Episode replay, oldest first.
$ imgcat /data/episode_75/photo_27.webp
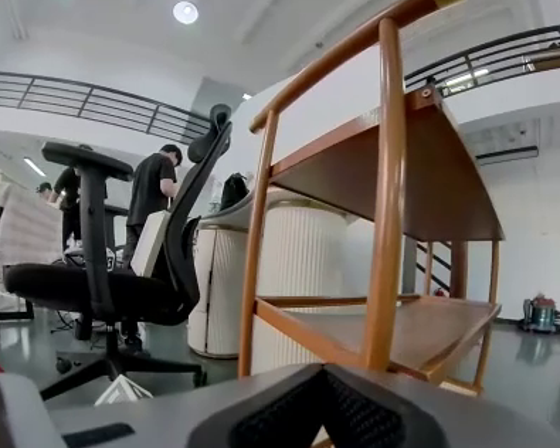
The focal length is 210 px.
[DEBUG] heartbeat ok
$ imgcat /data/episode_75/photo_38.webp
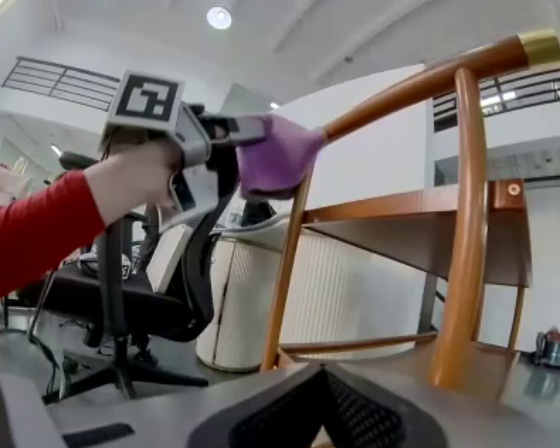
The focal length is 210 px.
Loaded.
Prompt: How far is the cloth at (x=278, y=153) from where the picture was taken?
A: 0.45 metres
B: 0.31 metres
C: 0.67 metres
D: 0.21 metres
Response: B

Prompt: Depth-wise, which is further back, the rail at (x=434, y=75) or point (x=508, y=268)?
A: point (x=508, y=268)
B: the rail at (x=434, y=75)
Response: A

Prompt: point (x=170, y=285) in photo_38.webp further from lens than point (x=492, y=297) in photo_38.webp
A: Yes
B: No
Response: B

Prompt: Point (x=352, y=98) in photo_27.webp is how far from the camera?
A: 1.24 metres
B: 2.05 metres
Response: A

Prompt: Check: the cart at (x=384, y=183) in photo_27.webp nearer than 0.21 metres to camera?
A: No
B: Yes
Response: B

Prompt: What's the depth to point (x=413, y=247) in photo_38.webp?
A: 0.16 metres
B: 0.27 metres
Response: B

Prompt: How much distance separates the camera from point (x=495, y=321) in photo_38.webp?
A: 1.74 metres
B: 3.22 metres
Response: A

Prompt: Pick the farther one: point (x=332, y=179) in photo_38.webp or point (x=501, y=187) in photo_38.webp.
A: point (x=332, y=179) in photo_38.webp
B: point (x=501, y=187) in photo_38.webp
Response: A

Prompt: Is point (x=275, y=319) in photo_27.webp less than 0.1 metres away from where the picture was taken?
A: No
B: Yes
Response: A

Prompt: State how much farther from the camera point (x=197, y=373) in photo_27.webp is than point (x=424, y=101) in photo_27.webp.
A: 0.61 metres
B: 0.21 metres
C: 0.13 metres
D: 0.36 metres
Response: A

